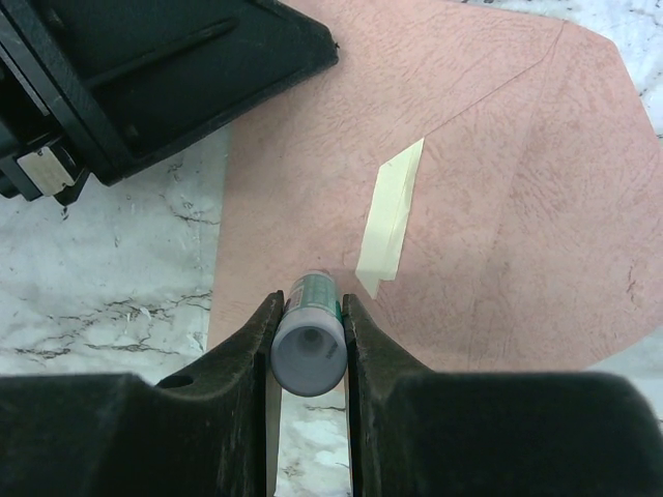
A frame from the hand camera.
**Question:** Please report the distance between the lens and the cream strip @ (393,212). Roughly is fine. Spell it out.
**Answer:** Sixteen centimetres

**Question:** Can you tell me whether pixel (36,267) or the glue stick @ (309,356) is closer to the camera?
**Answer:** The glue stick @ (309,356)

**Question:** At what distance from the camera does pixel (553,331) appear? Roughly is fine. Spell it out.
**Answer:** Seventeen centimetres

